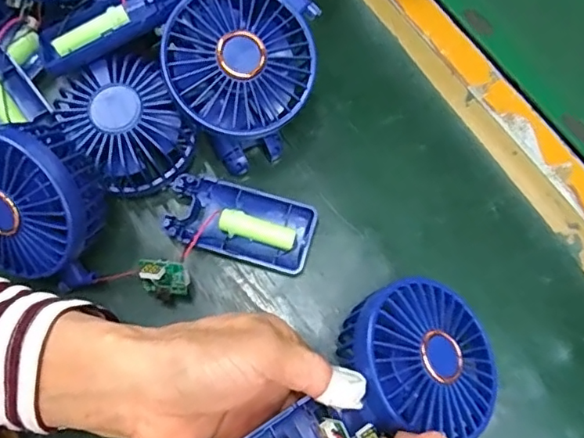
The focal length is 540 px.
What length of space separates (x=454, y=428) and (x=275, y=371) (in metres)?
0.100

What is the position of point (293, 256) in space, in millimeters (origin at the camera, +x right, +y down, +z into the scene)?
(1, 23, 337)

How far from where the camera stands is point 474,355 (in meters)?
0.294

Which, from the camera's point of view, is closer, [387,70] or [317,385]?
[317,385]

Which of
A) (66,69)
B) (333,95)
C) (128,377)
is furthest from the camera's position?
(333,95)

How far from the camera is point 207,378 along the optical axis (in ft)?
0.731

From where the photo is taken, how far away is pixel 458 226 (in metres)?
0.353

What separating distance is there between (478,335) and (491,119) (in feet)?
0.506

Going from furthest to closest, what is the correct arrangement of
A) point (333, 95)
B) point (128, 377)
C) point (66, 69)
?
point (333, 95) → point (66, 69) → point (128, 377)

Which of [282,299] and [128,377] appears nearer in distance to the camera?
[128,377]

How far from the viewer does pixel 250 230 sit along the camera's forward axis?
1.119 ft

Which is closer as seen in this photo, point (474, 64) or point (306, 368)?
point (306, 368)

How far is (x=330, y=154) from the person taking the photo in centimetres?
36.5

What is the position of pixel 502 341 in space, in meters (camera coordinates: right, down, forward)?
(0.130, 0.076, 0.334)

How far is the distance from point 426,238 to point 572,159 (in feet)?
0.375

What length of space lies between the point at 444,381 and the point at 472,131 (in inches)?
7.02

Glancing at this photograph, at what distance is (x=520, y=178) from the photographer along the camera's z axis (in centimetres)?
35.9

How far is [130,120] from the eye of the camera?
32.4 centimetres

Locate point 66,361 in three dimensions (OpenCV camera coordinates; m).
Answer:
(-0.099, 0.062, 0.235)

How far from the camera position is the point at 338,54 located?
1.250ft

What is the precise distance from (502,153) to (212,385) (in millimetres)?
252

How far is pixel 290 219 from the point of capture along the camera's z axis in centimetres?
34.7

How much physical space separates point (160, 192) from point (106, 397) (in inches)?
6.18
